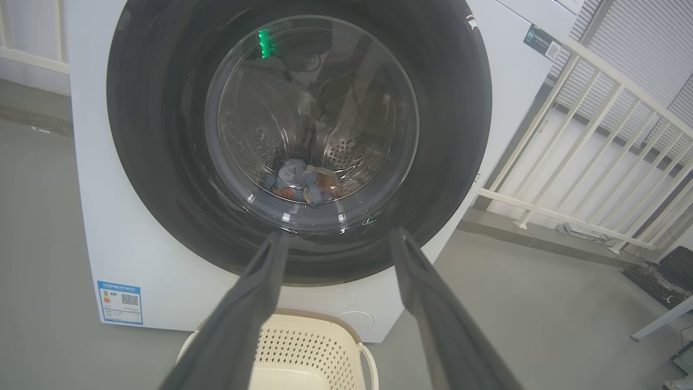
Operator: Checking: how far is pixel (x=377, y=278) from my camera right now? No need to be exact.
Robot: 50 cm
Operator: Checking: how far is pixel (x=416, y=217) from my camera right now? No need to be exact.
Robot: 41 cm
Operator: Checking: how far is pixel (x=193, y=215) from my camera right now? No need to be exact.
Robot: 35 cm
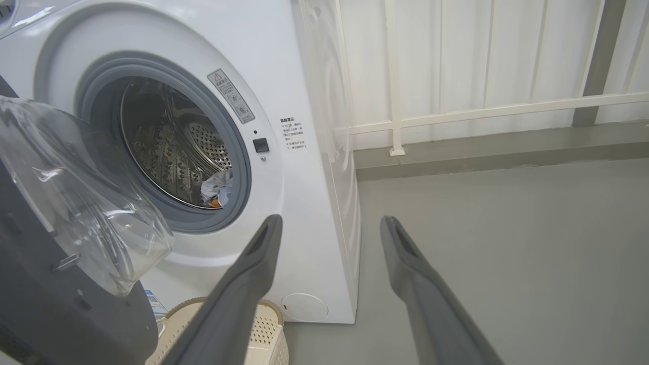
Operator: Checking: how far is pixel (x=583, y=43) from my camera right now? No need to be exact.
Robot: 87 cm
Operator: Checking: how far is pixel (x=505, y=93) from my camera right now? No need to be exact.
Robot: 100 cm
Operator: Checking: how far is pixel (x=577, y=202) from my camera right now? No need to be exact.
Robot: 76 cm
